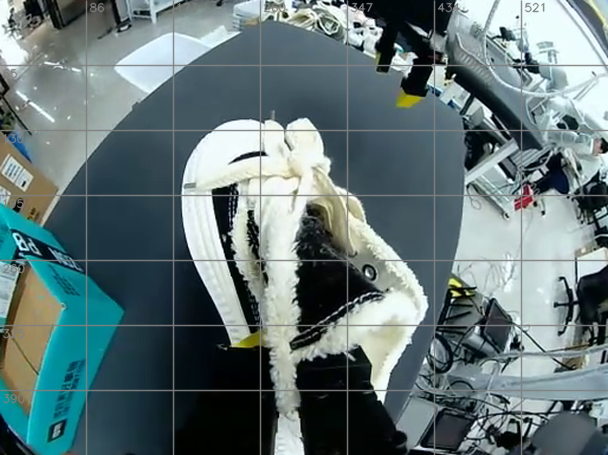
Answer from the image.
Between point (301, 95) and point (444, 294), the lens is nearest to point (444, 294).
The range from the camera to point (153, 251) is 31 cm.
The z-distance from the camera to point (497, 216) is 161 cm.
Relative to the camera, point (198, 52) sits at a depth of 73 cm.
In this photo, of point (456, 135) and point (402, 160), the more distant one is point (456, 135).
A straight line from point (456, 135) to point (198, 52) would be 94 cm long.
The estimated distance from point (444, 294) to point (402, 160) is 27 cm.
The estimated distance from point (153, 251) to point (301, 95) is 40 cm.
